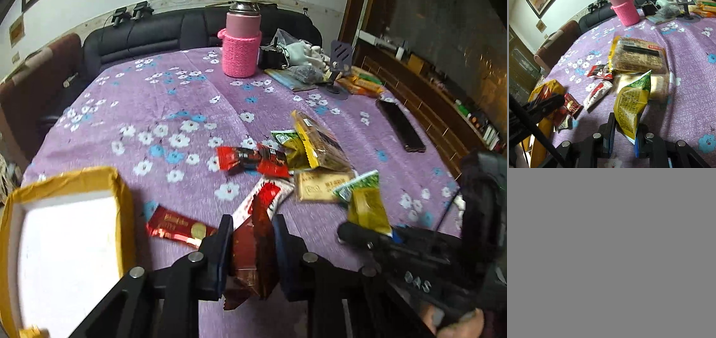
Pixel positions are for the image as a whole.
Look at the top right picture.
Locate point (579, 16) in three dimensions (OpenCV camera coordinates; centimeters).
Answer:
(-60.5, -119.2, 149.6)

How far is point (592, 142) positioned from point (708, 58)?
199mm

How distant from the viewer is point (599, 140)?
7.3 centimetres

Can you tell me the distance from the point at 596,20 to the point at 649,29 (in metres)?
1.314

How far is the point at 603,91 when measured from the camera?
0.184 m

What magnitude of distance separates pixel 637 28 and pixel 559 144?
388mm

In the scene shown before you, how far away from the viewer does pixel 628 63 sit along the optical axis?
14.3cm

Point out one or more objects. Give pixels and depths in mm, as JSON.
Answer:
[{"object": "yellow-and-green plastic snack packet", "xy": [631, 104], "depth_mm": 90}]

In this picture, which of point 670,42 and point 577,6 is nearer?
point 670,42

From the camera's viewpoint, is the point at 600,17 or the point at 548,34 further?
the point at 548,34

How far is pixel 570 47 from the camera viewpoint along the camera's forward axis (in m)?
0.583

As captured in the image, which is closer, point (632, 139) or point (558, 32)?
point (632, 139)

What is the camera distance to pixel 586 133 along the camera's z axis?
0.159 m

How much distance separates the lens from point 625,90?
9.9 cm

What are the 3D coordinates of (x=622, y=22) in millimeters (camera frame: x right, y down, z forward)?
(34, -245, 366)

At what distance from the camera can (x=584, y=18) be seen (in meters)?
1.344

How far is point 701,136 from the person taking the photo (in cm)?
7.3
